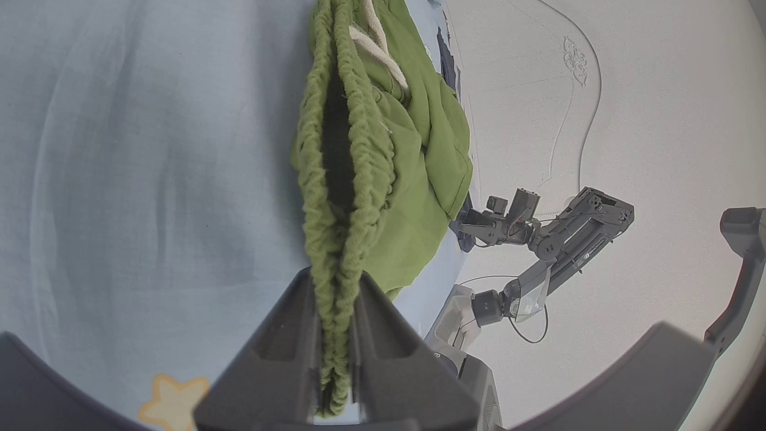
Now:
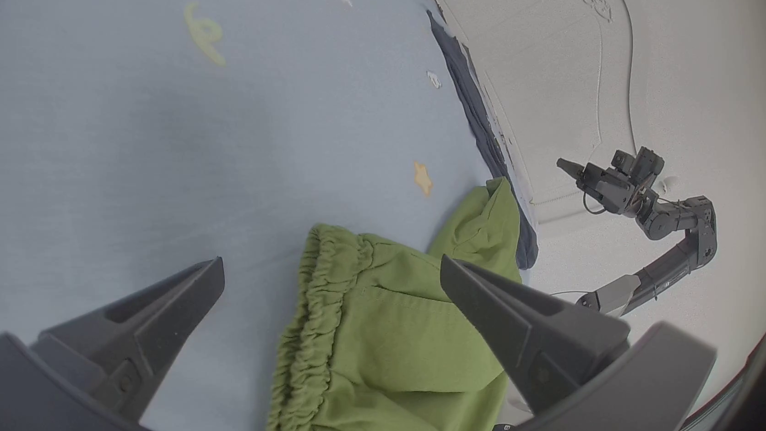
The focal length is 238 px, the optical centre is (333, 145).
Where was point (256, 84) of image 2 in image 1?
out of view
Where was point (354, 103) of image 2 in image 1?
hidden
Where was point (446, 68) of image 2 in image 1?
[439, 60]
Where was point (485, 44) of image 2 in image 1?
[475, 74]
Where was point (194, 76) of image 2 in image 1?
out of view
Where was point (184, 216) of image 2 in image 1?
out of view
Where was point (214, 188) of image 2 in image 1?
out of view
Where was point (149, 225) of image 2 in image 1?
out of view
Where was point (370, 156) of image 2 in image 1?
hidden
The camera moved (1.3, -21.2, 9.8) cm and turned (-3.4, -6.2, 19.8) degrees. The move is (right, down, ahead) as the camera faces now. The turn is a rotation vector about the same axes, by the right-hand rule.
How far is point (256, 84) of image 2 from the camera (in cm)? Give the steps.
Same point in image 1: out of view, so can't triangulate
Estimated depth ≈ 14.0 cm
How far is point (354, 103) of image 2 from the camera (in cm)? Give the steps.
Same point in image 1: hidden, so can't triangulate
Estimated depth ≈ 20.0 cm
